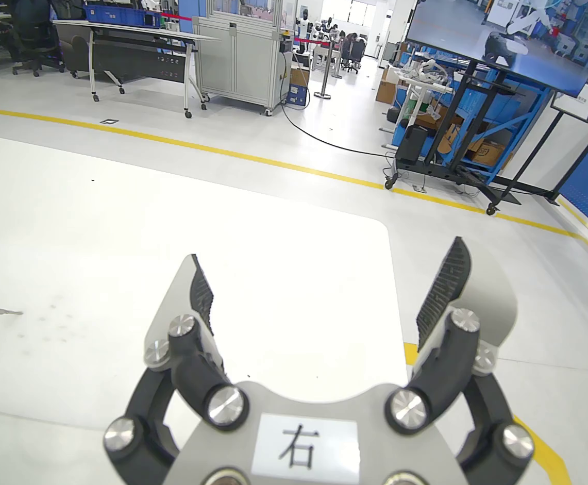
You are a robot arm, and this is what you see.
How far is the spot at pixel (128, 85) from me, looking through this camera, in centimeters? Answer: 317.9 cm.
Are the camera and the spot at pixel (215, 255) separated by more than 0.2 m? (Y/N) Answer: Y.
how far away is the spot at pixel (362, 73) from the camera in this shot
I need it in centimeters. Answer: 631.6 cm.
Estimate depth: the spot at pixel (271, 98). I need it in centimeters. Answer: 307.4 cm.
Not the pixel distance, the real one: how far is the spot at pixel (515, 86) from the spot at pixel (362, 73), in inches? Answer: 215.2 in.
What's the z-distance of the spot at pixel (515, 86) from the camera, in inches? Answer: 74.0 in.
